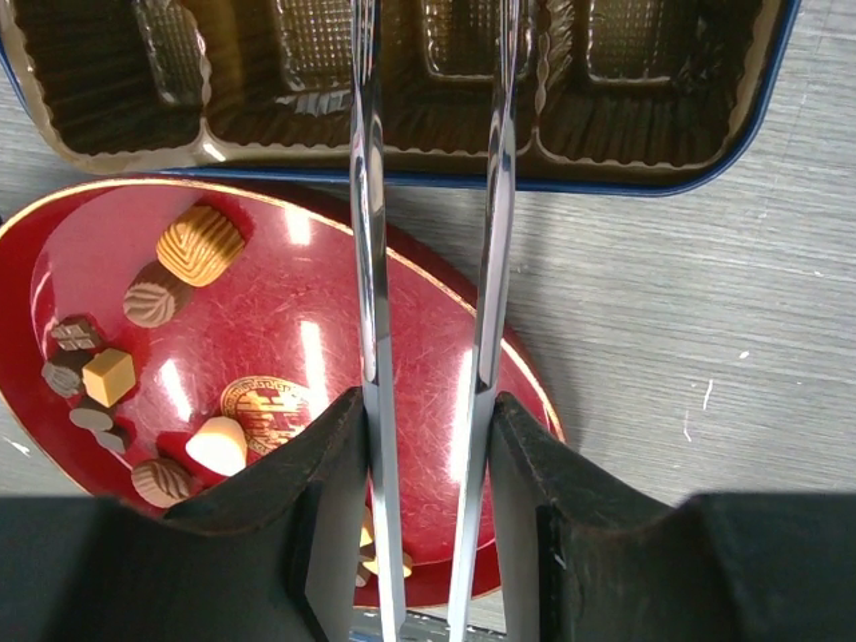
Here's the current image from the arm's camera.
If the box seen at (x=681, y=181) were nudged toward the picture's centre line, which way would it travel, left or right?
Options: left | right
-> left
Using clock directions with 12 straight ahead, is the box seen at (x=681, y=181) nearer 9 o'clock or 3 o'clock for someone behind the camera facing the same way?
Options: 3 o'clock | 9 o'clock
-> 3 o'clock
